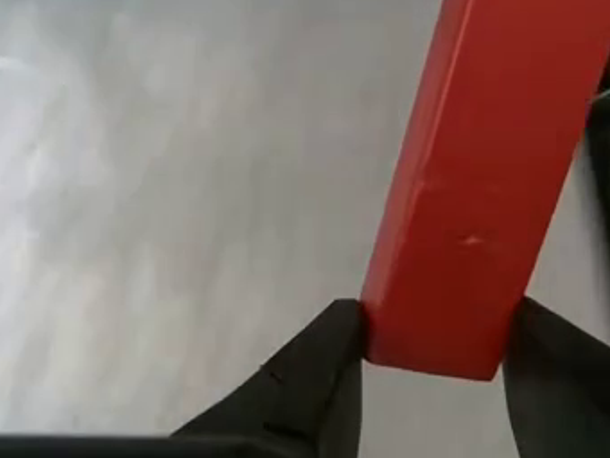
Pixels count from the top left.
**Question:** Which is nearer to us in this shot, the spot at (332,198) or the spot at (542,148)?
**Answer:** the spot at (542,148)

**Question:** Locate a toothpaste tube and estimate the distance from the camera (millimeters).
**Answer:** toothpaste tube not found

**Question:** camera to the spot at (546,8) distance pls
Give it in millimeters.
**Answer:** roughly 76mm

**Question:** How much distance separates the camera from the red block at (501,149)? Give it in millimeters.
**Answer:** roughly 81mm

